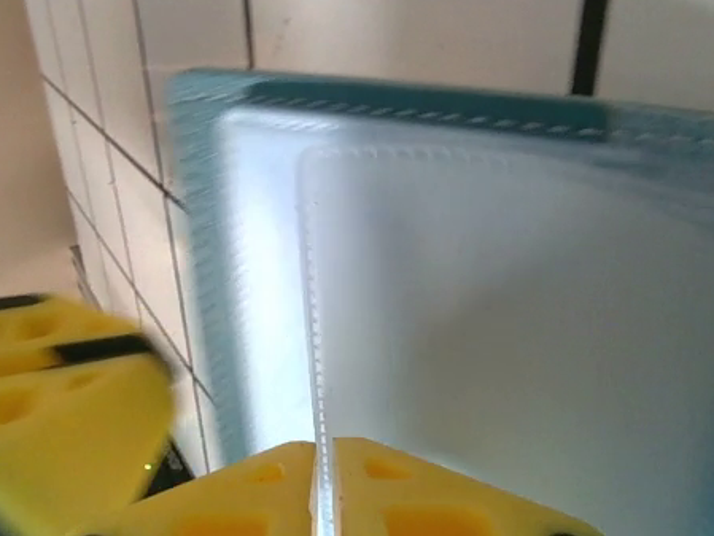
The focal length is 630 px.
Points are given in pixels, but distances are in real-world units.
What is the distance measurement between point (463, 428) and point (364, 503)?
0.046m

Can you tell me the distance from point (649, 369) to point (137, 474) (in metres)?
0.093

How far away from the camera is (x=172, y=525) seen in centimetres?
6.7

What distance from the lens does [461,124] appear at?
0.287 ft

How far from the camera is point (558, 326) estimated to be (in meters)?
0.091

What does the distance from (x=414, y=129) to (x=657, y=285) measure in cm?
3.9

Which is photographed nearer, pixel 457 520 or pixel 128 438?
pixel 457 520

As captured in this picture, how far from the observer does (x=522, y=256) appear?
3.52 inches

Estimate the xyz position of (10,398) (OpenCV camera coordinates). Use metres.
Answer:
(-0.066, 0.025, 0.116)

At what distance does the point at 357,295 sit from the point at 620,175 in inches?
2.16

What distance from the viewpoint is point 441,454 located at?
12.1 centimetres

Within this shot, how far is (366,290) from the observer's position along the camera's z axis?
0.115 m

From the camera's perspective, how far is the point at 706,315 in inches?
2.94

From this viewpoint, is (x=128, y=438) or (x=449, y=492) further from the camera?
(x=128, y=438)

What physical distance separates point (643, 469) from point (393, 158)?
5.7cm

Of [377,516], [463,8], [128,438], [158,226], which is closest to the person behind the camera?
[377,516]

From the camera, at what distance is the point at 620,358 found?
0.281 ft

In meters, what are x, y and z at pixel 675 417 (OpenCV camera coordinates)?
(0.040, 0.019, 0.083)

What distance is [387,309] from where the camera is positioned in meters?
0.114

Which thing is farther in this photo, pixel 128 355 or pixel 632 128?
pixel 128 355

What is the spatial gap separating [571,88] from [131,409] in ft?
0.313

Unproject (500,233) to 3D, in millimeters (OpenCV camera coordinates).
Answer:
(20, -5, 90)

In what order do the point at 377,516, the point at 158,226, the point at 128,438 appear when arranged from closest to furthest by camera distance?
the point at 377,516 → the point at 128,438 → the point at 158,226
